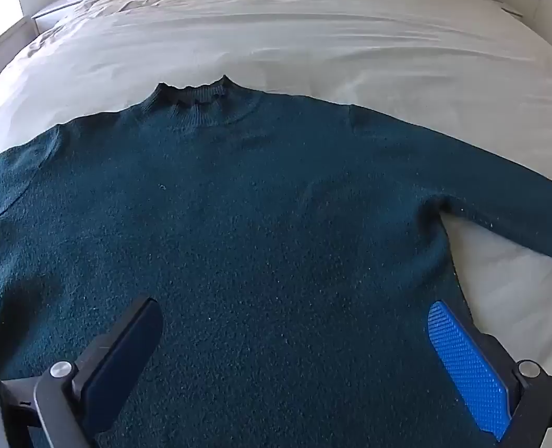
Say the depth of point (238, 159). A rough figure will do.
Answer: Roughly 31 centimeters
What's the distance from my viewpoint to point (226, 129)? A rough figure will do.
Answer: Roughly 34 centimeters
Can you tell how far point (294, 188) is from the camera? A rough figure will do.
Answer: Roughly 29 centimeters
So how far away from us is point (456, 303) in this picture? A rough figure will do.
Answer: Roughly 22 centimeters
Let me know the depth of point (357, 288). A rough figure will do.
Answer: Roughly 23 centimeters
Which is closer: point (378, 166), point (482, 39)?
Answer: Point (378, 166)
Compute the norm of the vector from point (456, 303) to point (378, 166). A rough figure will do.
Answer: Roughly 16 centimeters
